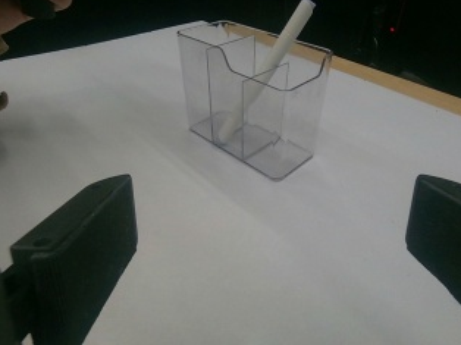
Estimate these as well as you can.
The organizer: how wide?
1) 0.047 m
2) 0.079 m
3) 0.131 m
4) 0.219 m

3

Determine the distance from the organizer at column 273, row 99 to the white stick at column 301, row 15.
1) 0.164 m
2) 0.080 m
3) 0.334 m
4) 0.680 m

2

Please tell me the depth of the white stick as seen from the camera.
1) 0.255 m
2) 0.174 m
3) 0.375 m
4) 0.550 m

1

